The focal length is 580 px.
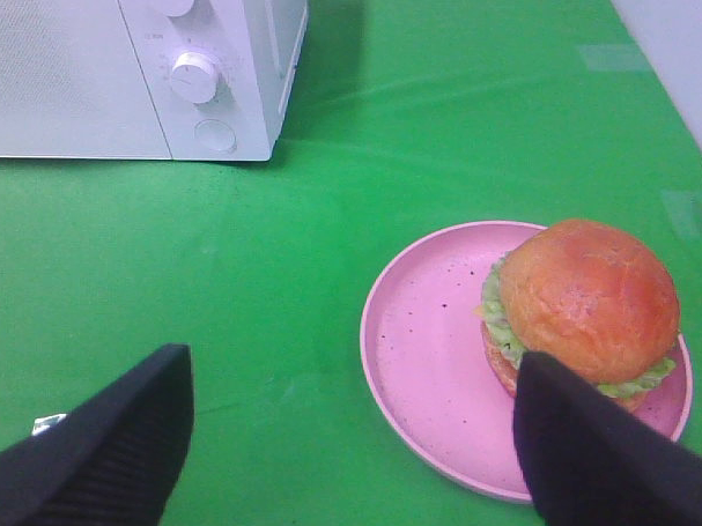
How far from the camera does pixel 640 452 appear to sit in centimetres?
8.3

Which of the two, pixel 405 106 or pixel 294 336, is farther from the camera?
pixel 405 106

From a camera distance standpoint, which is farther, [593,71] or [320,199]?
[593,71]

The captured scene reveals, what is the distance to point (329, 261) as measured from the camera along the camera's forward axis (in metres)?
0.472

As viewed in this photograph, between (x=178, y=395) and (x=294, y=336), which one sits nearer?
(x=178, y=395)

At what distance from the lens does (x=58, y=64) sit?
472 millimetres

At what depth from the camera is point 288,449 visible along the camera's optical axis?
37.4 cm

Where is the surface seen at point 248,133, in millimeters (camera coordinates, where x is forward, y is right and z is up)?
(510, -91, 115)

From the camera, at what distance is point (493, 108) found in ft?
1.958

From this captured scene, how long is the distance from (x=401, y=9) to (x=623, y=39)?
0.272m

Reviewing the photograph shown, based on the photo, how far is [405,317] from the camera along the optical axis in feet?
1.393

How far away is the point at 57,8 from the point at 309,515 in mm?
402

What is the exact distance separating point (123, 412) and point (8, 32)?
18.77 inches

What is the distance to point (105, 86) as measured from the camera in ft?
1.593

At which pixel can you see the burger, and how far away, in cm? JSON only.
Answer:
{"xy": [588, 297], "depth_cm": 29.9}

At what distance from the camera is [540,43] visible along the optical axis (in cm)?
67.4

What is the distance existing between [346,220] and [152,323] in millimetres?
178

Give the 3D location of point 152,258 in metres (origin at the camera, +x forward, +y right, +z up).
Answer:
(0.481, -0.164, 0.004)

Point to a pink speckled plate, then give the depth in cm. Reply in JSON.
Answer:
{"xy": [433, 334], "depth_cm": 41.7}
